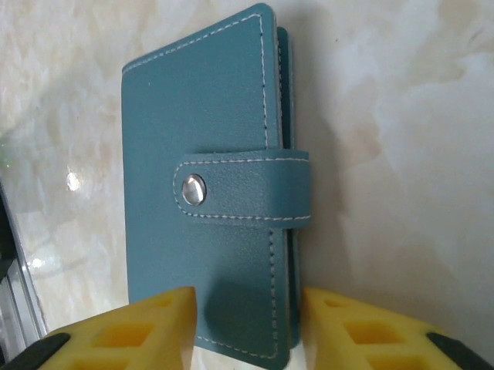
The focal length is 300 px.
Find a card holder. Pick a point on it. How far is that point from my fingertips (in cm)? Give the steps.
Where the fingertips would meet: pixel (249, 302), depth ≈ 9.3 cm
Card holder: pixel (216, 139), depth ≈ 9.5 cm
Ahead = object depth - fingertip depth = 9.5 - 9.3 = 0.2 cm
Right of the fingertips ≈ -1.0 cm
Down from the fingertips ≈ -5.1 cm
Distance = √(ahead² + right² + down²) = √(0.2² + (-1.0)² + (-5.1)²) = 5.2 cm
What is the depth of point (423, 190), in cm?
7.8
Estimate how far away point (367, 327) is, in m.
0.071
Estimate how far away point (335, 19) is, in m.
0.091
